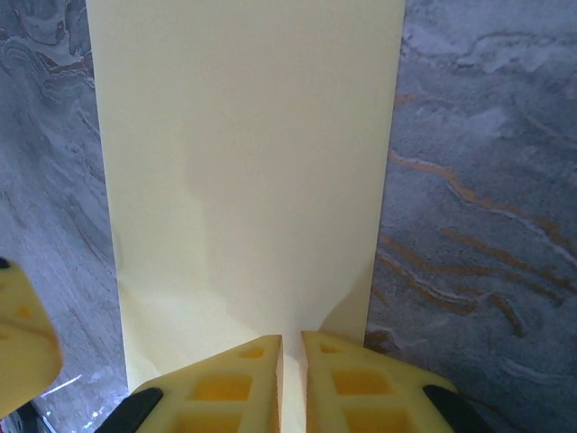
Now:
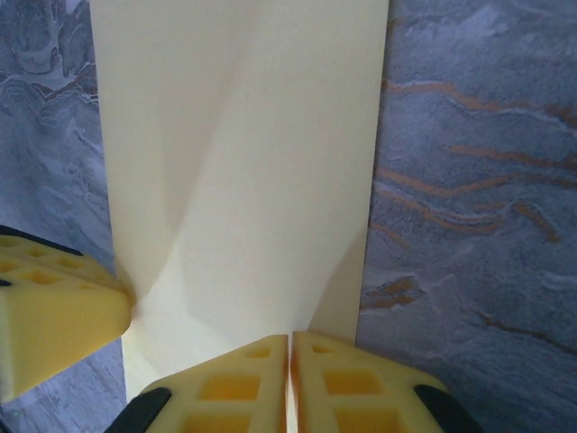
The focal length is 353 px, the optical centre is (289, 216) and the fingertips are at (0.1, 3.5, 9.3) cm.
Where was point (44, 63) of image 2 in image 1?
[50, 34]
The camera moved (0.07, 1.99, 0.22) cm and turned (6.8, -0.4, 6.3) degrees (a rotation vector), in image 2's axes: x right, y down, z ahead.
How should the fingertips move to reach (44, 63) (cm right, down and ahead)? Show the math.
Match in image 1: (50, 34)
Lens distortion: small
With the camera's turn undone = (50, 34) rotated by (-6.8, 0.4, -6.3) degrees = (49, 110)
Disparity in y = 110 - 63 = 47 px
Pixels from centre = 110 - 216 = -106 px
Depth = (focal length * move down - pixels from centre * move ahead) / disparity = (353 * 1.99 - (-106) * 0.22) / 47 = (702.47 - (-23.32)) / 47 = 725.79 / 47 = 15.4 cm
Right of the camera ≈ -10.8 cm
Down from the camera ≈ -6.8 cm
Offset = (right, down, depth) - fingertips = (-10.8, -6.8, 15.4) - (0.1, 3.5, 9.3) = (-10.9, -10.3, 6.1) cm
Is that point where the fingertips would close? no
